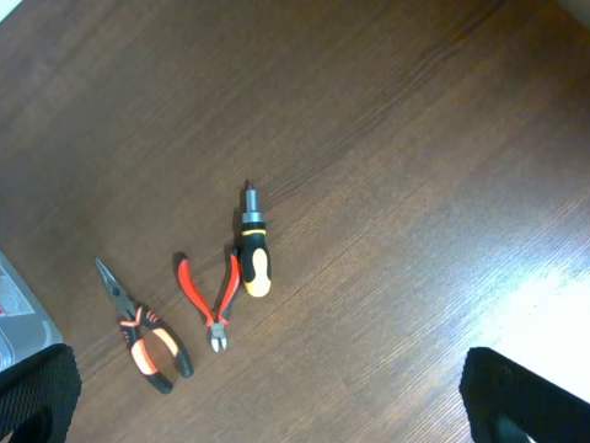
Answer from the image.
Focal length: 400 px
- Gripper needs to go left or right to reach the yellow-black handle located at (255, 254)?
- Left.
- Determine the axial distance between the fingertips and the yellow-black handle located at (255, 254). In cm, please. Roughly is fine.
- 28 centimetres.
